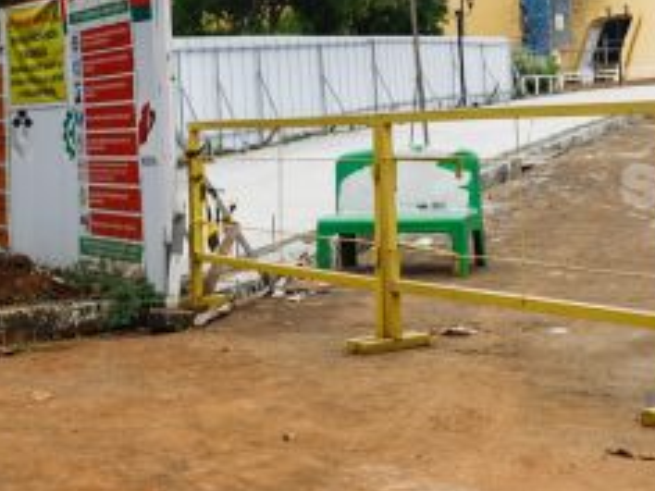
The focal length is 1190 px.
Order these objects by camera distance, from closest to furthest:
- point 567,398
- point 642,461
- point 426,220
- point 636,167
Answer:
point 642,461
point 567,398
point 426,220
point 636,167

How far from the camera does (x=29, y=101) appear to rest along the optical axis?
382 inches

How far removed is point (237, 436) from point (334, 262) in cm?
443

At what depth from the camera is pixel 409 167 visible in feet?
31.7

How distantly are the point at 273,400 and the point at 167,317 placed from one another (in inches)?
97.7

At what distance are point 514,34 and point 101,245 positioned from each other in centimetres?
4907

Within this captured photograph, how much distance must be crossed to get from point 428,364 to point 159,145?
2.70 m

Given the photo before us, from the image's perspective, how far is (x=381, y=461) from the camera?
4.46 metres

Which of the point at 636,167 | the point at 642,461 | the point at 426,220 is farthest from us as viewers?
the point at 636,167

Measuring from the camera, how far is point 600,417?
5.15m

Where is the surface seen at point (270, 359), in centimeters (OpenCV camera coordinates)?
(-32, 63, 662)

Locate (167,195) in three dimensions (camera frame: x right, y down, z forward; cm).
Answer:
(-108, -34, 801)

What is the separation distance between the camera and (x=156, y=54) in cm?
794

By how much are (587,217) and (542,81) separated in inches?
1236

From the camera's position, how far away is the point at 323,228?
8.85 m

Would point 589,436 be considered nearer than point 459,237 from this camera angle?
Yes

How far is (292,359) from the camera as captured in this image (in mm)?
6589

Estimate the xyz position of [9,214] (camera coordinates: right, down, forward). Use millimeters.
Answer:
(-2779, -262, 10166)

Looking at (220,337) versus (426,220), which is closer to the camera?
(220,337)

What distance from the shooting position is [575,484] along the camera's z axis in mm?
4179

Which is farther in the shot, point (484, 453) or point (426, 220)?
point (426, 220)

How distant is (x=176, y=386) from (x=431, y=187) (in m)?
4.11

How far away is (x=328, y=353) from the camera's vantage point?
22.0 ft
